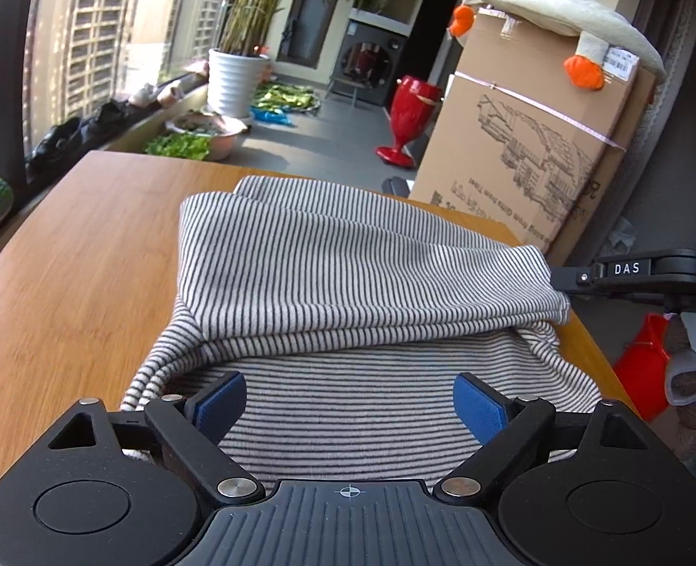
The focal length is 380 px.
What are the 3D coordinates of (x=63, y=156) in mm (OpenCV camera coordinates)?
(-771, -345, 770)

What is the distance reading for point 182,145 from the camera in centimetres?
123.6

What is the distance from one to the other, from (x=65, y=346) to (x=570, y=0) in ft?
2.897

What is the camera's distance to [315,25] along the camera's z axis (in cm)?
307.0

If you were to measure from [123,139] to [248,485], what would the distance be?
4.412 ft

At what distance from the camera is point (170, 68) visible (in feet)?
5.489

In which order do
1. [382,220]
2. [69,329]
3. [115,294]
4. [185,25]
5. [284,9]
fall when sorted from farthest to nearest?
[284,9] → [185,25] → [382,220] → [115,294] → [69,329]

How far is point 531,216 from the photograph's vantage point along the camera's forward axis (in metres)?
0.746

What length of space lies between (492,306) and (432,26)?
3911 millimetres

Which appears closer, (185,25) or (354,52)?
(185,25)

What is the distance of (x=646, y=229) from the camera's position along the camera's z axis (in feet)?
4.525

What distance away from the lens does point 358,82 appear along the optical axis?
3.336 m

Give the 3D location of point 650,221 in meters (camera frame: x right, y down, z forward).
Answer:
(1.431, -0.297, 1.355)

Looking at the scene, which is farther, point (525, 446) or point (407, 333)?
point (407, 333)

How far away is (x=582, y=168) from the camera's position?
0.625 metres

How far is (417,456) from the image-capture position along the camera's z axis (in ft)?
0.577

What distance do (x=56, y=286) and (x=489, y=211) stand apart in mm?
859

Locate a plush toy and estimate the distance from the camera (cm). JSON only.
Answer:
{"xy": [559, 5], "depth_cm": 49.5}
